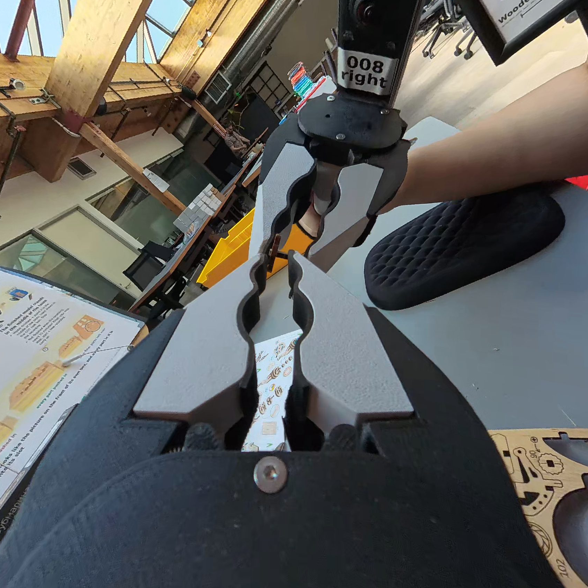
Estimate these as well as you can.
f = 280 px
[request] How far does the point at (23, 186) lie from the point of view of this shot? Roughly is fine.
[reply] Close to 161 inches.
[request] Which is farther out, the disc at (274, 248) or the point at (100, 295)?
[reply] Farther: the point at (100, 295)
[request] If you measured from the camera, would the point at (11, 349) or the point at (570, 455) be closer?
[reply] It's the point at (570, 455).
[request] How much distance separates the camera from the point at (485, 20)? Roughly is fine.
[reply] Looks like 20 inches.
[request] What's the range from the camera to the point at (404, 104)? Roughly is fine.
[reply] Maybe 123 inches.
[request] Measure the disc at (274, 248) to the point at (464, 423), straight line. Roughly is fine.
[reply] ~4 inches
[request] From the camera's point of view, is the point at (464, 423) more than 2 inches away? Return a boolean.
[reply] true
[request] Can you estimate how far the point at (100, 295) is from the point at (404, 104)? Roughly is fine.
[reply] roughly 198 inches
